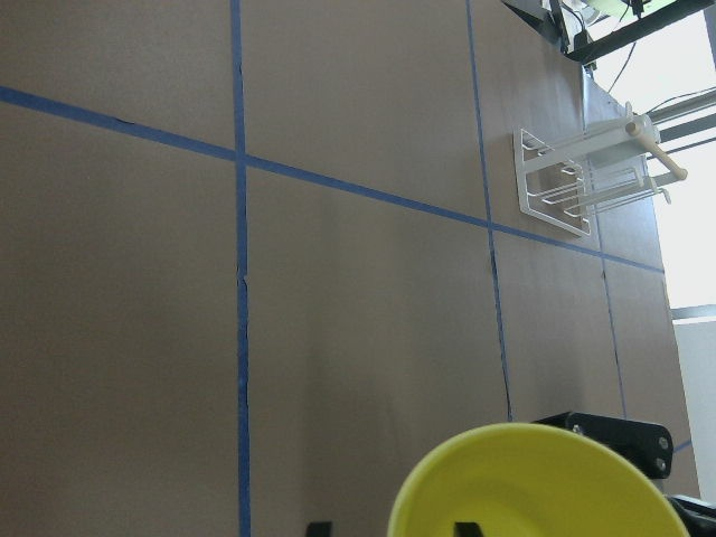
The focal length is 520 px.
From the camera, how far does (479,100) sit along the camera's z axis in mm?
755

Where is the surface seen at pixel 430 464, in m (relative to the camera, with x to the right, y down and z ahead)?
(0.029, 0.079, 0.213)

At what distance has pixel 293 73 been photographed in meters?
0.50

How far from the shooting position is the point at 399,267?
1.853 ft

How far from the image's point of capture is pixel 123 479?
333 mm

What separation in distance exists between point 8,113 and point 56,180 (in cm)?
4.8

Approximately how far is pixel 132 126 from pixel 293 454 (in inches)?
11.14

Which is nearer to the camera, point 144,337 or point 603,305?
point 144,337

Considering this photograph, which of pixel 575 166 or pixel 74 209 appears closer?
pixel 74 209

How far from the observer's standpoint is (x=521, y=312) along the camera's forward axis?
2.423ft

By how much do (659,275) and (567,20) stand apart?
0.68m

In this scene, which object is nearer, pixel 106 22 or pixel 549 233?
pixel 106 22

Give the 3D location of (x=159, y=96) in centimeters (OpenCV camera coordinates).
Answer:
(-15.2, -13.3, 39.6)

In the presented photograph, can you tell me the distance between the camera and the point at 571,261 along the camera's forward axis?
2.916 feet

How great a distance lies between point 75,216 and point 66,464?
155mm

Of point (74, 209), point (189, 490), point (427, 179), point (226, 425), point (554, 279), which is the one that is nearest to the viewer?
point (74, 209)

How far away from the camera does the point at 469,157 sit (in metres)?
0.71

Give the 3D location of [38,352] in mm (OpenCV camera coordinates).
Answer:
(-192, 49, 312)

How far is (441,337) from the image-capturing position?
59.6 cm

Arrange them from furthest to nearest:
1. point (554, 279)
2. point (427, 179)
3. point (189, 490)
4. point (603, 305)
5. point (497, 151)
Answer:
point (603, 305), point (554, 279), point (497, 151), point (427, 179), point (189, 490)

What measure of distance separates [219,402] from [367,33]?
0.44 meters

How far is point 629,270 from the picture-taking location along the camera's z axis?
1091 millimetres

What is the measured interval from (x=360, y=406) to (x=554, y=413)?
1.306 ft
